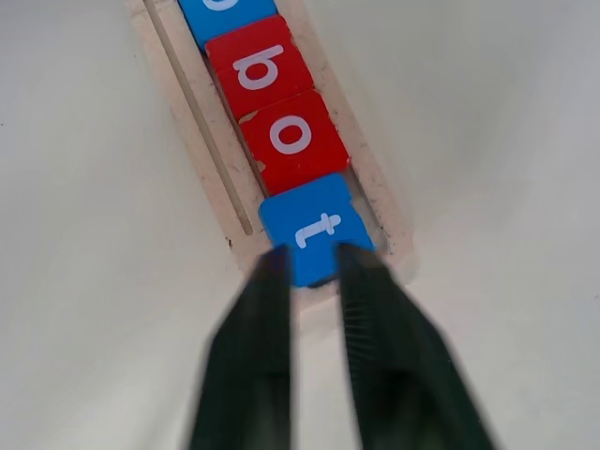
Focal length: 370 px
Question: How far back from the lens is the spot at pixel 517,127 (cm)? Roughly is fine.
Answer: 15 cm

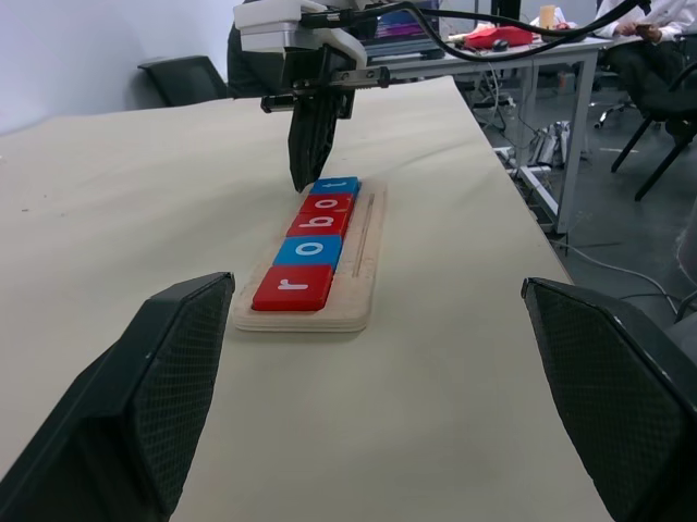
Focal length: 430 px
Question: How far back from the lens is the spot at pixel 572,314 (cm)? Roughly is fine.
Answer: 8 cm

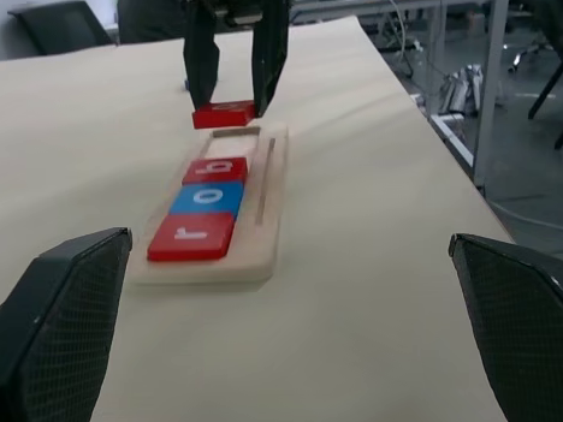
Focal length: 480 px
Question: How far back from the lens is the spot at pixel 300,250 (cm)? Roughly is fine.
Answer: 20 cm

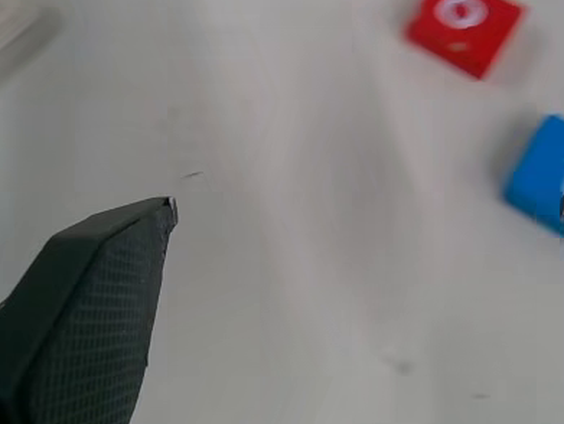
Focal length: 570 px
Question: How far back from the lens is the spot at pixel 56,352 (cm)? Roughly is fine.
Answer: 7 cm

